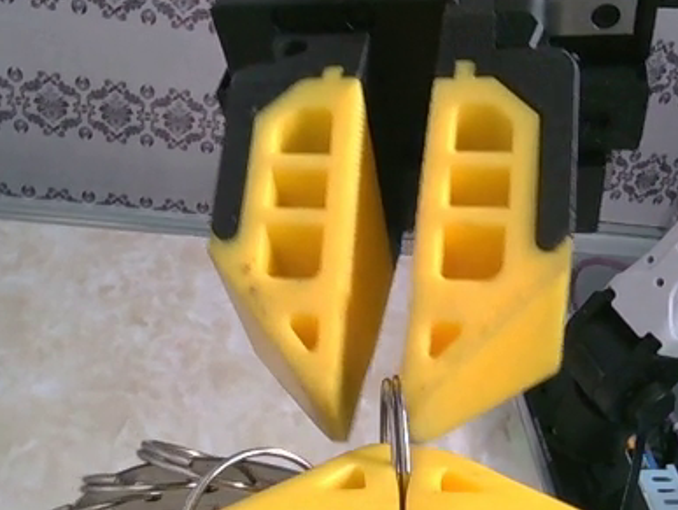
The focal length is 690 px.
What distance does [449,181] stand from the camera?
11.7 cm

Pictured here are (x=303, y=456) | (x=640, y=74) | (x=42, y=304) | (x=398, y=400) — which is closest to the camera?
(x=398, y=400)

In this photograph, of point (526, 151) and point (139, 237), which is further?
point (139, 237)

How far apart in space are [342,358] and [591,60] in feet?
0.30

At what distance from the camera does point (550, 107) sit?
117 millimetres

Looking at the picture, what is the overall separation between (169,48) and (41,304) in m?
0.26

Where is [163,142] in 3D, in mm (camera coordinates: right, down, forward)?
(-179, -116, 724)

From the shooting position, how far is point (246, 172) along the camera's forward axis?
127 mm

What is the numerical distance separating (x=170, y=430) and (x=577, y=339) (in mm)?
307

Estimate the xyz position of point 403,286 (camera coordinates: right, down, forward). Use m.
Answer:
(0.066, 0.031, 0.688)

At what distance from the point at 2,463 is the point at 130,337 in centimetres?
13.4

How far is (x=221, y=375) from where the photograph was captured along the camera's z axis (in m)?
0.57

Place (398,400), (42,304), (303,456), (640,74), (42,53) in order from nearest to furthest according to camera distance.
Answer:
(398,400)
(640,74)
(303,456)
(42,304)
(42,53)

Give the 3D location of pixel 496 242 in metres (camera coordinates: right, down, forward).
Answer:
(0.026, -0.002, 0.113)

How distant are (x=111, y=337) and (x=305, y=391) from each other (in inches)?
19.77

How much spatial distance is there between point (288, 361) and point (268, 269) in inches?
0.71

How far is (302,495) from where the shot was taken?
0.257 ft

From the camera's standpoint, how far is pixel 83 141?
71.7cm

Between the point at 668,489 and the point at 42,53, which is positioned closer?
the point at 668,489

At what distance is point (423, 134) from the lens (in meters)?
0.16

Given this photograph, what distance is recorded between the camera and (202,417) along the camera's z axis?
0.54 m

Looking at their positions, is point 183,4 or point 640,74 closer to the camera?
point 640,74

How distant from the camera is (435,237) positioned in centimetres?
11.3
